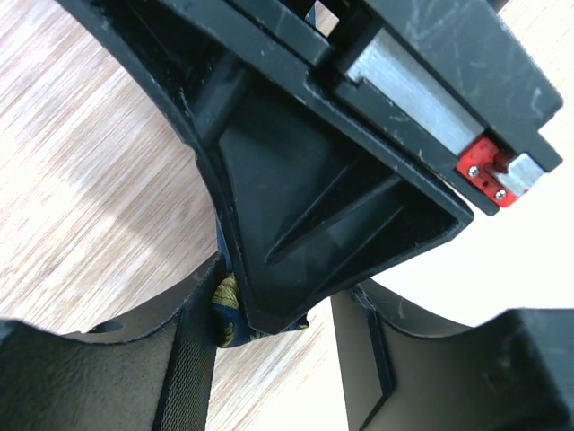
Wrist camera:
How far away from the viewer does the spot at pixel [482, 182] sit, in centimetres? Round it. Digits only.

7

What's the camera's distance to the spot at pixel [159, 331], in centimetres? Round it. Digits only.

7

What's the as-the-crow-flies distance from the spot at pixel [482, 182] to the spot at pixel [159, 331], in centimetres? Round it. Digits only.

7

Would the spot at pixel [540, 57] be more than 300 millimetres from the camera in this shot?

no

